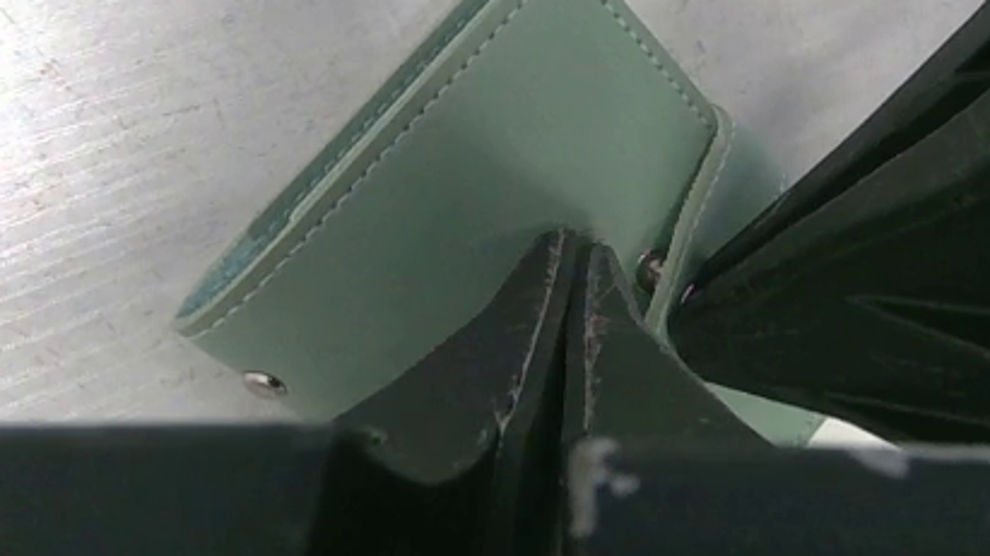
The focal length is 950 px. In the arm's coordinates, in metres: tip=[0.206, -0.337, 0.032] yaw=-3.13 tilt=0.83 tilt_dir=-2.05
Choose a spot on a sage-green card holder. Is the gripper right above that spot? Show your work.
Sage-green card holder: pixel (540, 116)
Spot straight below the gripper: (534, 235)
Gap right in the image: about -0.005 m
Gap up in the image: about 0.023 m
Image right, in the arm's axes = (cos(yaw), sin(yaw)) = (cos(-3.13), sin(-3.13)) = (-1.000, -0.012)
Image up, in the arm's axes = (-sin(yaw), cos(yaw)) = (0.012, -1.000)
Move = gap right * image right + gap up * image up = -0.005 * (-1.000, -0.012) + 0.023 * (0.012, -1.000) = (0.005, -0.023) m
Goal = tip + move = (0.206, -0.337) + (0.005, -0.023) = (0.211, -0.360) m
Distance to move = sqrt(0.005^2 + (-0.023)^2) = 0.024 m
Lined up (within 0.02 m)? 0.024 >= 0.02, so no
